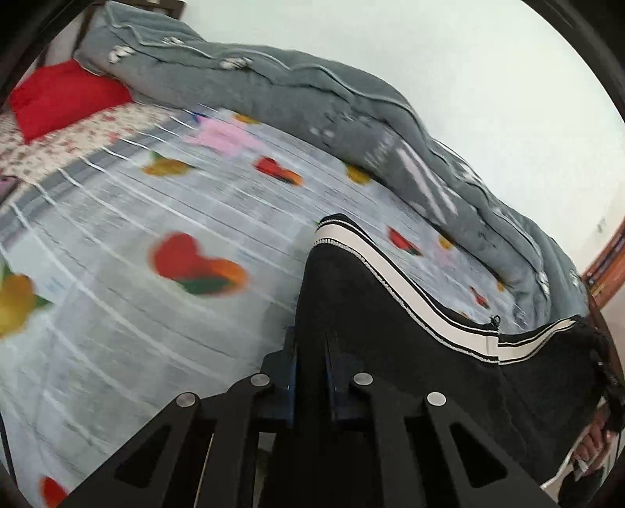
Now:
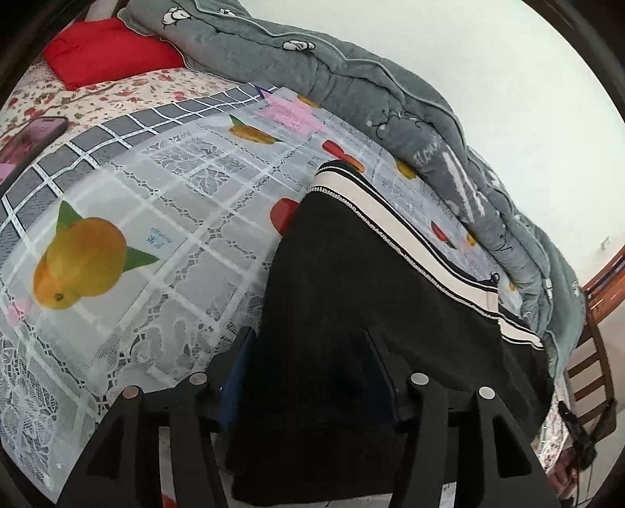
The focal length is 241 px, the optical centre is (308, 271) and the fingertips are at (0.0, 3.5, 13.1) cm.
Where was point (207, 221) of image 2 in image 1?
[93, 267]
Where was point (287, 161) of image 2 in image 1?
[194, 190]
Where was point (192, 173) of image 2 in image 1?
[91, 221]
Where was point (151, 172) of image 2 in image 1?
[59, 226]
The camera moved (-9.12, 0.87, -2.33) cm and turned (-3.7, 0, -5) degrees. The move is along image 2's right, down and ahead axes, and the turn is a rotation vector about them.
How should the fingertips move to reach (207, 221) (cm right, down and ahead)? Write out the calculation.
In image 1: (93, 267)
Lens distortion: too large to triangulate
Depth by eye ≈ 14.5 cm
Right of the camera ≈ -6.6 cm
Down from the camera ≈ -3.3 cm
Offset = (right, down, depth) − fingertips = (-6.6, -3.3, 14.5) − (0.0, 3.5, 13.1) = (-6.6, -6.8, 1.4) cm
If I closed now, would that point be between the fingertips? no
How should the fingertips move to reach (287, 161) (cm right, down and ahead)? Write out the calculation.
In image 1: (194, 190)
Lens distortion: too large to triangulate
Depth by eye ≈ 24.6 cm
Right of the camera ≈ -2.4 cm
Down from the camera ≈ -12.2 cm
Offset = (right, down, depth) − fingertips = (-2.4, -12.2, 24.6) − (0.0, 3.5, 13.1) = (-2.4, -15.7, 11.5) cm
If I closed now, would that point be between the fingertips? no
